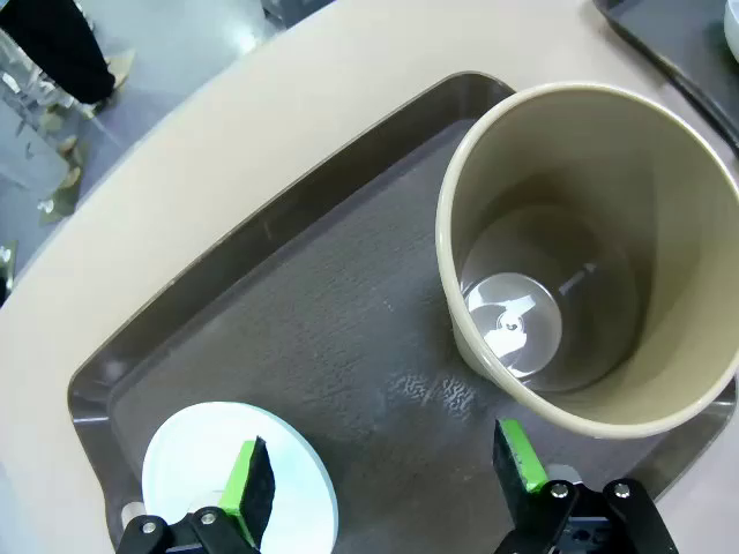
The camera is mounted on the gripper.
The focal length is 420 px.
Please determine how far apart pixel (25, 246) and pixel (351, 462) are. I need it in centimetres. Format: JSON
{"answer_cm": 169.1}

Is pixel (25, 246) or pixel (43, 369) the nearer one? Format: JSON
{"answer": "pixel (43, 369)"}

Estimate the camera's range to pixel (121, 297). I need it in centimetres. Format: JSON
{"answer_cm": 26.4}

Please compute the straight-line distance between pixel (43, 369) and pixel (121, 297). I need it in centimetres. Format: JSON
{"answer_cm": 10.2}

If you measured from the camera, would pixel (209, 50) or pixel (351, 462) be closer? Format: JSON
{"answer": "pixel (351, 462)"}

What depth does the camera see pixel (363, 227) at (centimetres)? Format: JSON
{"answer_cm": 25.1}

